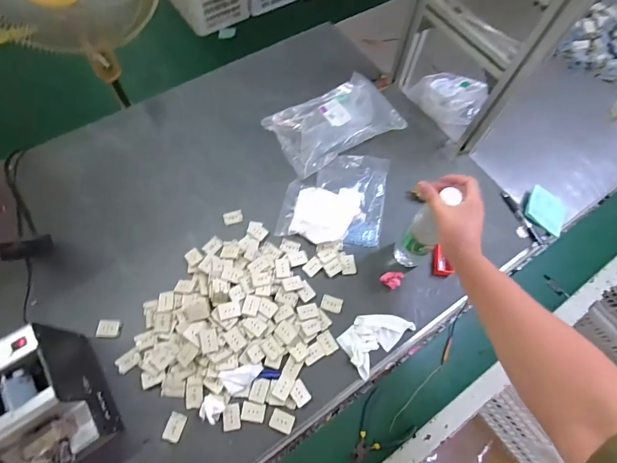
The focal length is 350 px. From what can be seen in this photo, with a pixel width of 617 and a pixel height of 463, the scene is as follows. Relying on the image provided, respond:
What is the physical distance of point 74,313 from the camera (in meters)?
0.618

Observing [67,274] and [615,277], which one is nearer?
[67,274]

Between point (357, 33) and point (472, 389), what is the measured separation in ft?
3.020

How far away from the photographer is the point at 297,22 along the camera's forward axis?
6.592ft

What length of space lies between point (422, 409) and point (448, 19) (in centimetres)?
72.5

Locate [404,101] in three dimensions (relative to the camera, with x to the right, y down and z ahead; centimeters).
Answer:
(23.2, -31.6, 84.1)

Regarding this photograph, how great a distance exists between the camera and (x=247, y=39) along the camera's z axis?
2007mm

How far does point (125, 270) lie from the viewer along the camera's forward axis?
660 millimetres

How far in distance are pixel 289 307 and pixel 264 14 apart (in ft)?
6.334

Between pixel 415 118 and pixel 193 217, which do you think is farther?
pixel 415 118

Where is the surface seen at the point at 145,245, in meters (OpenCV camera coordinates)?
(-0.322, 0.028, 0.685)

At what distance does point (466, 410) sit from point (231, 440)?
40.2cm

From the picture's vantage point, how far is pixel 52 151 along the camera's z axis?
733 mm

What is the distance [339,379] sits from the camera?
0.597 metres

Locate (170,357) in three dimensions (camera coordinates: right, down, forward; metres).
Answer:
(-0.235, 0.215, 0.588)

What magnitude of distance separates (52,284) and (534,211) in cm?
94.3

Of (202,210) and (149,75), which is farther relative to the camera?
(149,75)

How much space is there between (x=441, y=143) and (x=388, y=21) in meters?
0.412

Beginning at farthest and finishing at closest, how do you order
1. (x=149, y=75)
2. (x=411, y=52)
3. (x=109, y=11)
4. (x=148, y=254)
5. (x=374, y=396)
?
(x=149, y=75) → (x=109, y=11) → (x=411, y=52) → (x=148, y=254) → (x=374, y=396)

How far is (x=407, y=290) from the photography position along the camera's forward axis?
2.168 ft

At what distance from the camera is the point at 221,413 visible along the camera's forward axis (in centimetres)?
56.1

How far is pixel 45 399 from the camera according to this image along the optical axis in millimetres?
446

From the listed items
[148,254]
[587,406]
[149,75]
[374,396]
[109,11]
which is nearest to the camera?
[587,406]
